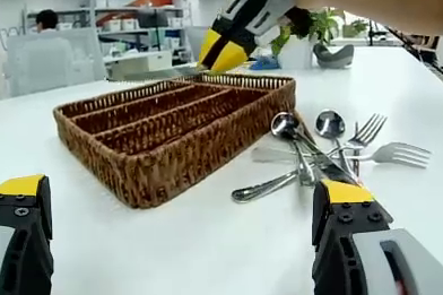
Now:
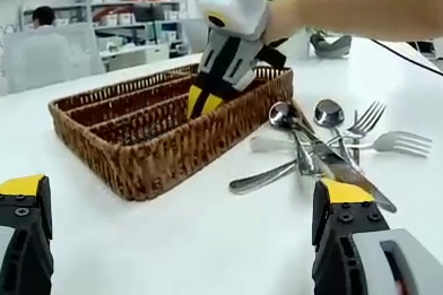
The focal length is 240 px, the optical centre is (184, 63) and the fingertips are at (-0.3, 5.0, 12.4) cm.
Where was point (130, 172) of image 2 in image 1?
[135, 180]
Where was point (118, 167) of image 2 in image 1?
[123, 176]
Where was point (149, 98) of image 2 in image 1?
[153, 107]
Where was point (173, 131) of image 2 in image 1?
[178, 141]
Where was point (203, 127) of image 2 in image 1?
[207, 137]
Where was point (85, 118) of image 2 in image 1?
[90, 125]
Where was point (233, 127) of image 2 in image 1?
[236, 137]
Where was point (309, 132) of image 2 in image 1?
[310, 143]
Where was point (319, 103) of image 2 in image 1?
[320, 114]
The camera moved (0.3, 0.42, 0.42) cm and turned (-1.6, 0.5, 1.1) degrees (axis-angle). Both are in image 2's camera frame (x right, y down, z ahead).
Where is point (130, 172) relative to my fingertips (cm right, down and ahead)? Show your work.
Match in image 1: (135, 180)
Lens distortion: too large to triangulate
Depth ≈ 16.5 cm
Right of the camera ≈ -4.1 cm
Down from the camera ≈ 8.2 cm
From the fingertips = (right, down, depth) - fingertips = (-4.1, 8.2, 16.5) - (-0.3, 5.0, 12.4) = (-3.8, 3.2, 4.1) cm
Between the fingers? no
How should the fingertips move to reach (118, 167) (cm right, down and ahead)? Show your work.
Match in image 1: (123, 176)
Lens distortion: too large to triangulate
Depth ≈ 16.9 cm
Right of the camera ≈ -5.2 cm
Down from the camera ≈ 8.1 cm
From the fingertips = (right, down, depth) - fingertips = (-5.2, 8.1, 16.9) - (-0.3, 5.0, 12.4) = (-4.9, 3.1, 4.5) cm
Between the fingers? no
